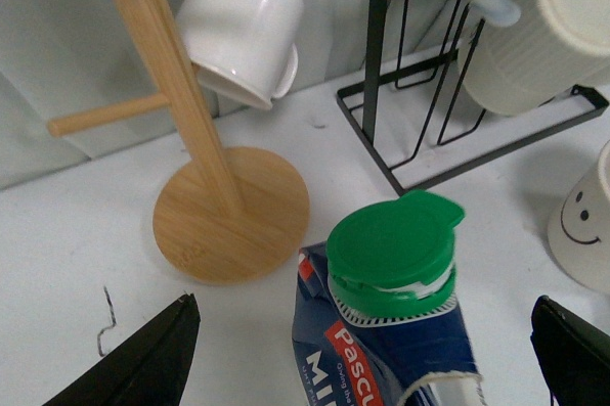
**Question:** What distance separates the small white cup seen at (599, 227) from the camera in mm? No need to be exact. Reply in plain English.
**Answer:** Somewhere near 255 mm.

**Question:** Which one, up or down in the camera frame, makes the tool point straight at the green cap? Reply in plain English.
**Answer:** Up, in the image.

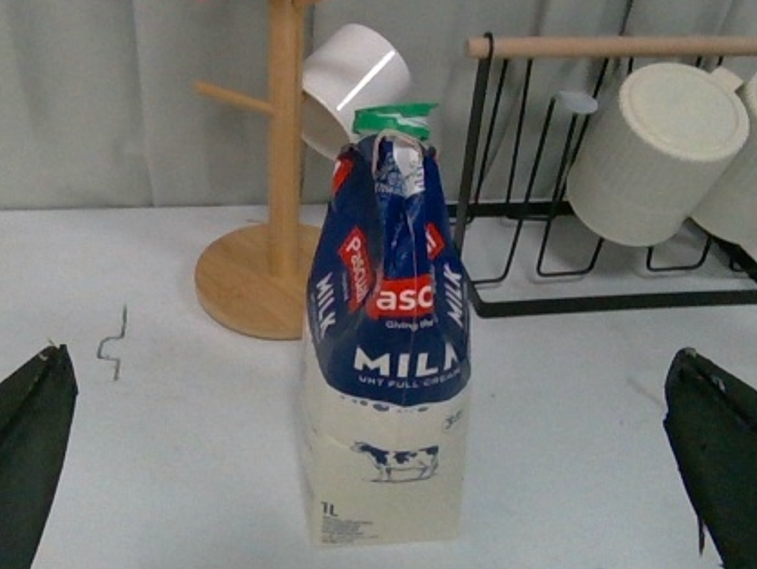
**Question:** What distance separates the green cap from the camera in mm? No need to be exact. Reply in plain English.
**Answer:** Somewhere near 279 mm.

